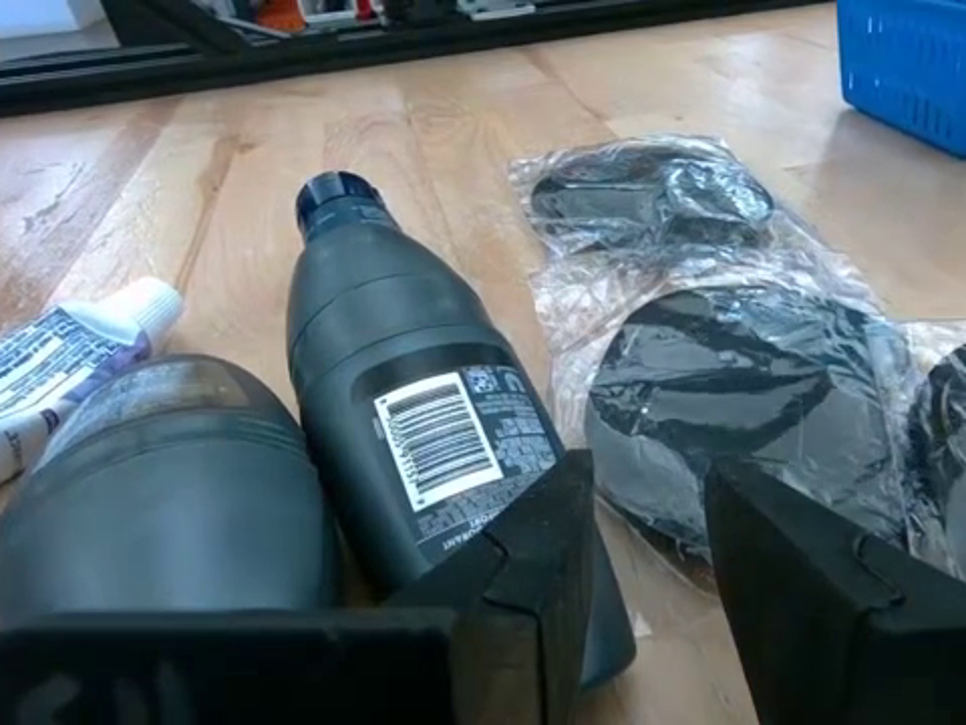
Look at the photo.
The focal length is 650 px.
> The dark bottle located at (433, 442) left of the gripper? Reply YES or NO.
YES
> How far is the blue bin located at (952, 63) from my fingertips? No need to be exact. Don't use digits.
twenty-four centimetres
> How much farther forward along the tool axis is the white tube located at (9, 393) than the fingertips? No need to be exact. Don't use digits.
seven centimetres
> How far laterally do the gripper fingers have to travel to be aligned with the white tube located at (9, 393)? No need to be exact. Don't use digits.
left by seventeen centimetres
